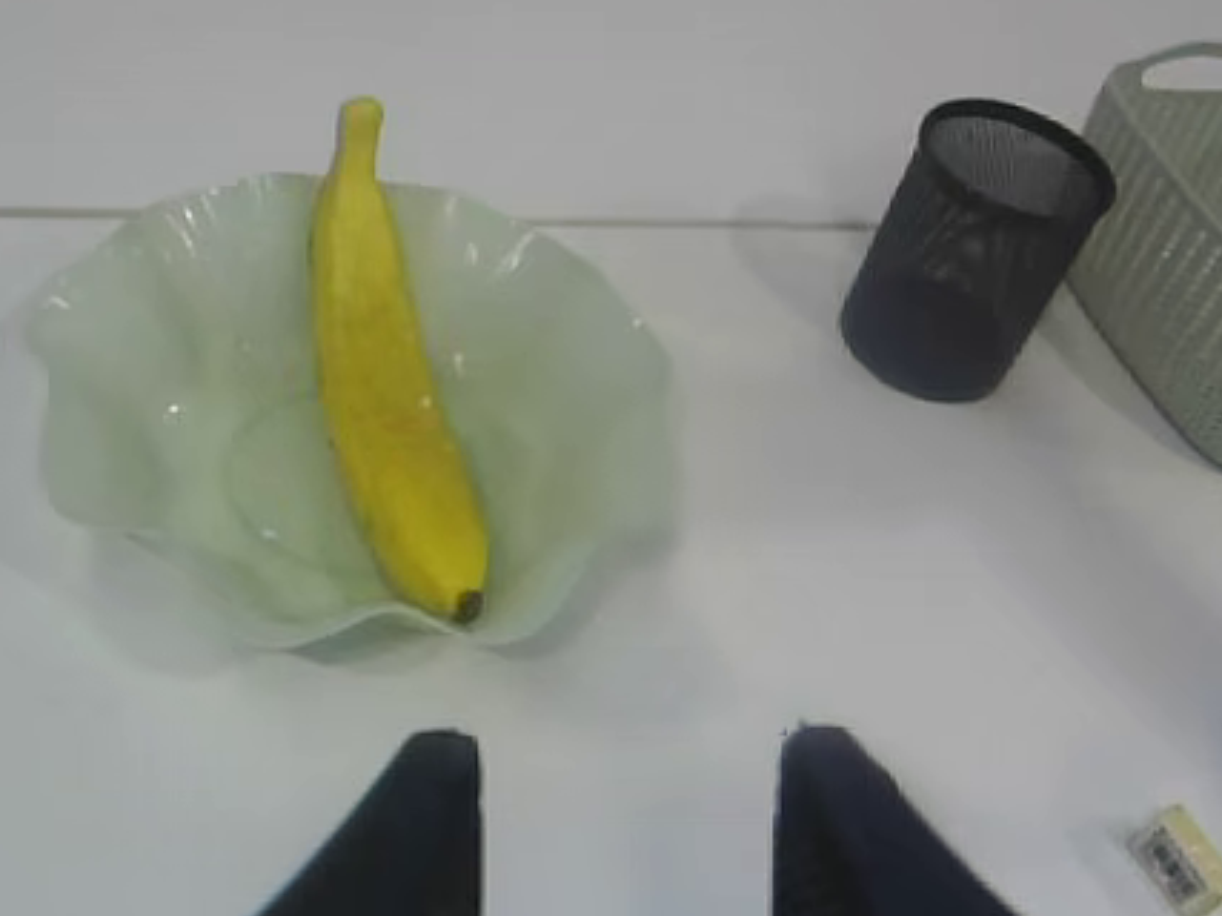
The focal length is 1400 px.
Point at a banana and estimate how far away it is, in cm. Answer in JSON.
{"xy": [390, 433], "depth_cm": 48.0}
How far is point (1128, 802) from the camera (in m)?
0.492
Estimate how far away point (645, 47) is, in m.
0.753
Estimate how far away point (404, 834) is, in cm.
9.7
